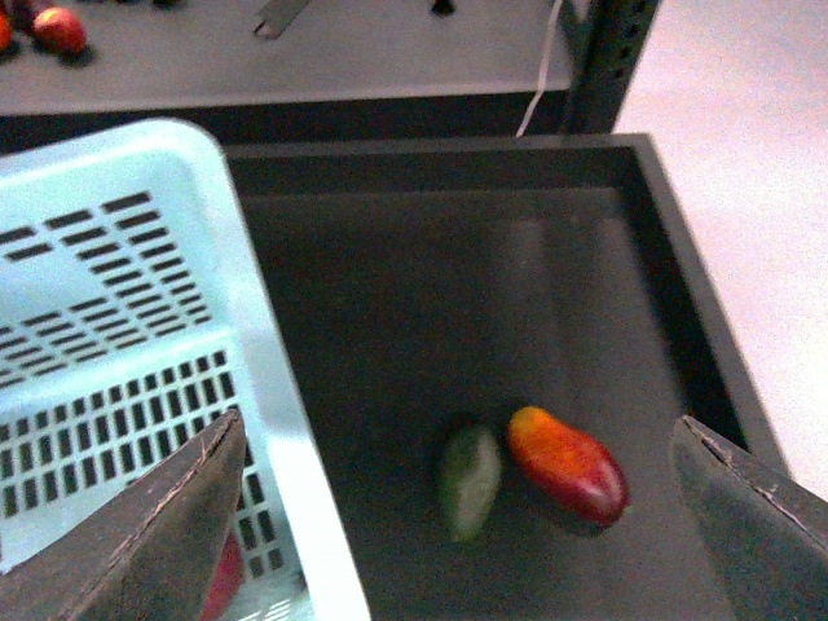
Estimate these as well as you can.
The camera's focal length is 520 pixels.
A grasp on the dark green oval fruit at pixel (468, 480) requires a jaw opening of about 2 in.
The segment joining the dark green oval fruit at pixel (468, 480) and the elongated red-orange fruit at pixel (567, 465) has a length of 3 in.
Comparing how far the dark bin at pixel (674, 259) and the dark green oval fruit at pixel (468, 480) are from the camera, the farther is the dark bin.
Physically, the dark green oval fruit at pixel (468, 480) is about 4 in in length.
